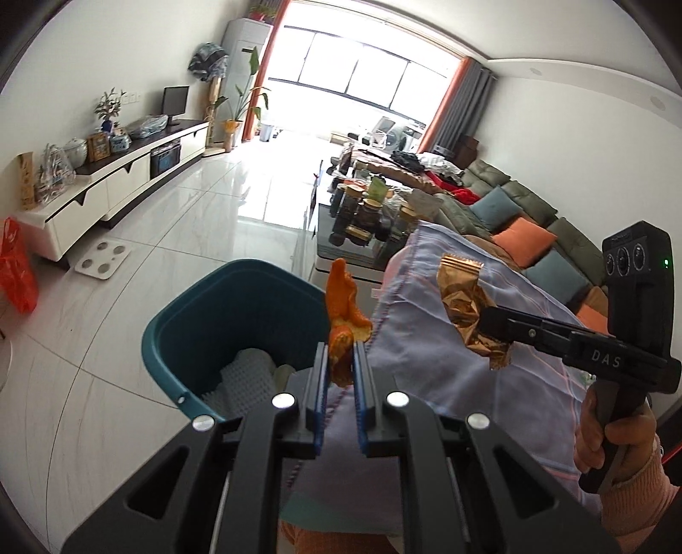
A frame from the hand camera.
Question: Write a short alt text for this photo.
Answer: A gripper holds an orange-brown object in a bright living room, with a teal bin nearby.

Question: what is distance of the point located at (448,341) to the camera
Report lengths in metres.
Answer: 0.23 meters

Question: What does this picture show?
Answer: It shows a living room seen from behind black gripper jaws, which are holding an orange-brown item, while a second black device on the right holds a crumpled gold wrapper.

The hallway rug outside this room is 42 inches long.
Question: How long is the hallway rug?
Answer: 42 inches

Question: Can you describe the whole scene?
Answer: This is a sunlit living room with a shiny tiled floor, a long white cabinet on the left, and a sofa with green, orange and blue-grey cushions on the right. In front are a teal bin with grey fabric inside and a surface covered by a greyish-purple cloth, with a cluttered dark table behind them. Two black gripping tools are in use, and a person's hand holds the one on the right.

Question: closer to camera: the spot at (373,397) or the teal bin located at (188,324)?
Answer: the spot at (373,397)

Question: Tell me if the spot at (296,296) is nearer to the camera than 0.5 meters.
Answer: yes

